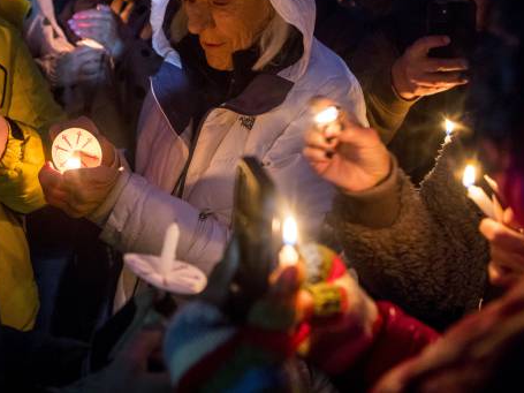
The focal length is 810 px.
sensor-to-smartphone at (453, 25) distance (feet): 4.8
3D distance between the candle held up high at (289, 243) and the smartphone at (453, 25) (feet): 2.5
more distant of the candle held up high at (289, 243) / the woman in white hooded coat at (219, 91): woman in white hooded coat
straight-line distance the woman in white hooded coat at (219, 91) to the spot at (210, 146) (feet): 0.5
direct distance the spot at (349, 131)–the spot at (281, 75) (feet): 1.1
camera depth of the spot at (349, 131) (feet): 3.8
